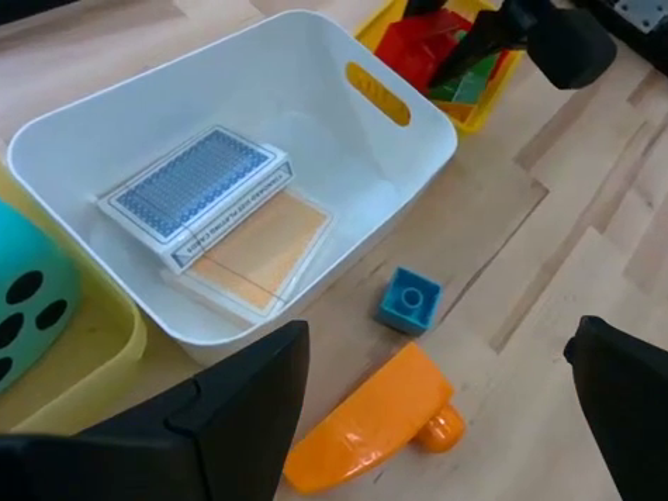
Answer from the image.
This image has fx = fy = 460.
Hauling the orange block near column 366, row 432 over to the blue card deck near column 198, row 190, which side of the orange block near column 366, row 432 is the leading side, right or left?
Answer: left
Which way, left or right, is the wrong direction to pan the camera to centre the blue card deck near column 198, row 190?
Answer: right
Tap the small blue block near column 409, row 299 on its left side, camera view. Does the small blue block near column 409, row 299 end up farther or closer, relative to the orange card near column 267, row 256?
Answer: farther
Listing them right to left as the camera sees them, which should I name first, the orange card near column 267, row 256 or the small blue block near column 409, row 299?
Answer: the small blue block
